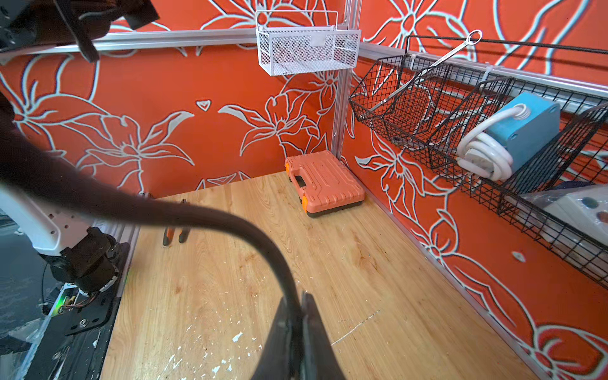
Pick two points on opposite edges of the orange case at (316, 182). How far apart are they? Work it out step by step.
Real size ~ 19.5 cm
Opposite edges: (295, 186), (353, 176)
Size in pixels = sqrt((353 - 295)**2 + (186 - 176)**2) = 59 px
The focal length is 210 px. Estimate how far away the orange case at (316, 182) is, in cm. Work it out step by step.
Depth = focal length * real size / size in pixels = 210 * 19.5 / 59 = 69.4 cm
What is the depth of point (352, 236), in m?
0.594
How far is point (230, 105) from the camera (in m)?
0.687
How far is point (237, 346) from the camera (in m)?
0.397
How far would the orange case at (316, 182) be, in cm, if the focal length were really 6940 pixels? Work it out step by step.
Depth = focal length * real size / size in pixels = 6940 * 19.5 / 59 = 2293.7 cm
